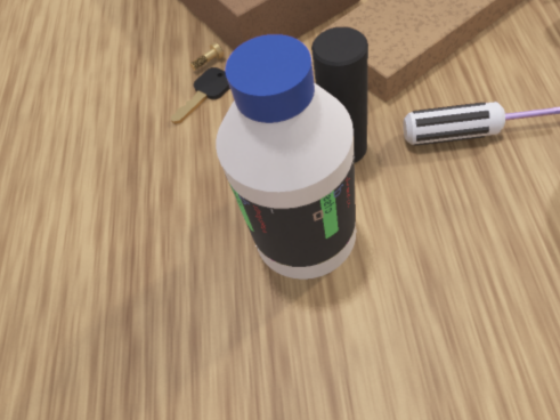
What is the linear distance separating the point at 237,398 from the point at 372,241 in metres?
0.11

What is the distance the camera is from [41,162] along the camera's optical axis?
32.6 cm

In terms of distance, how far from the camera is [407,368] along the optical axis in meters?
0.22

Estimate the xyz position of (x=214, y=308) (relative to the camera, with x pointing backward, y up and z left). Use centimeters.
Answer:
(-25.0, -5.3, 3.4)

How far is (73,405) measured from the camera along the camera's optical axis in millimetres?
234

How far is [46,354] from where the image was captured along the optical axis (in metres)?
0.25

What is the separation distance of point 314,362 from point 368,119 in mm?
159

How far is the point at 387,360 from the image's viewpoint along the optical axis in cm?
22.1

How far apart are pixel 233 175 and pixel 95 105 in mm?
203

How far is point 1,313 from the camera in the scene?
26.9 cm

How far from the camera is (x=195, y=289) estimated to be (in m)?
0.26

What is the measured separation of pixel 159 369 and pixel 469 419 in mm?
151

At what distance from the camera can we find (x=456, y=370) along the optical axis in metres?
0.21

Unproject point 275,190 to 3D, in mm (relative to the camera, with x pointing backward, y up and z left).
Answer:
(-182, 7, 1)
